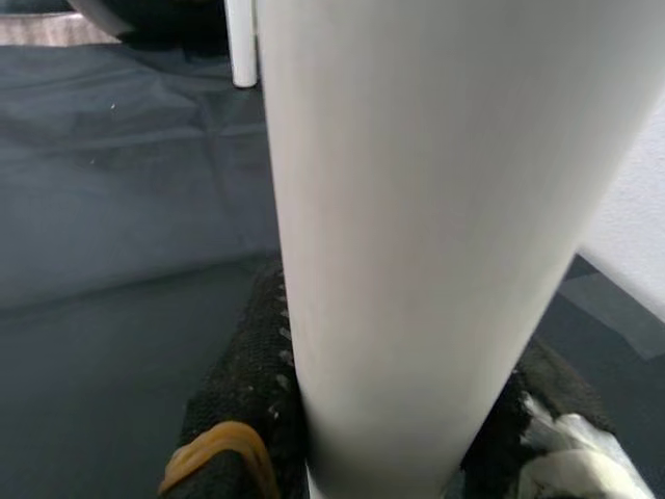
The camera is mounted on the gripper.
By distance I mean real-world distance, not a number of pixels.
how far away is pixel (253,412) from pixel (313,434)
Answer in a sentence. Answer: Pixel (253,412) lies at a distance from pixel (313,434) of about 13 millimetres.
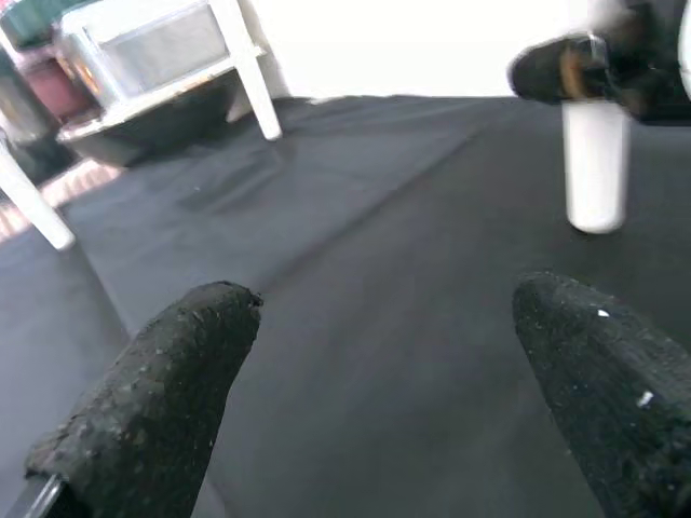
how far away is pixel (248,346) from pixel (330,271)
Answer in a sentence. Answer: Pixel (248,346) lies at a distance from pixel (330,271) of about 269 millimetres.
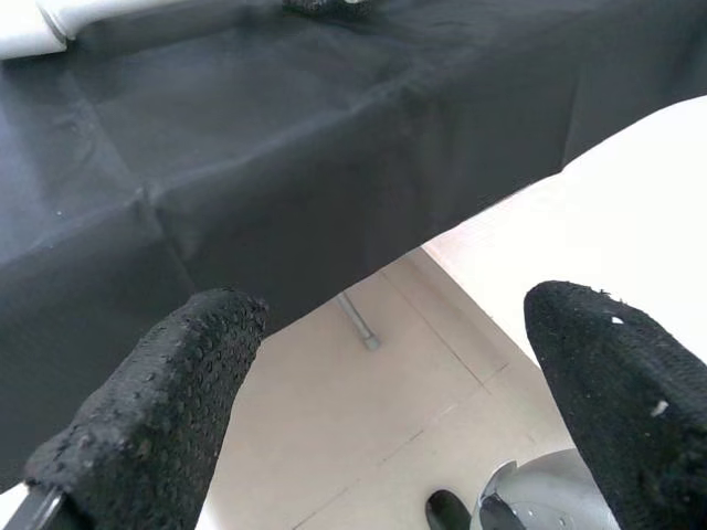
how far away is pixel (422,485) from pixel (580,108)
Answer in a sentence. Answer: Pixel (422,485) lies at a distance from pixel (580,108) of about 736 millimetres.
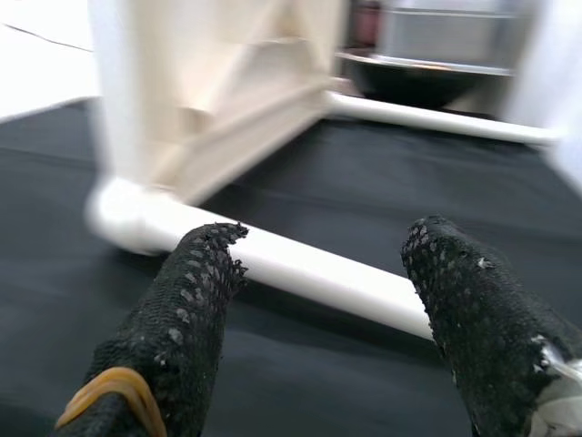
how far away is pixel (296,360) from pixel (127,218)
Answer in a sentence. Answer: Pixel (296,360) lies at a distance from pixel (127,218) of about 143 millimetres.
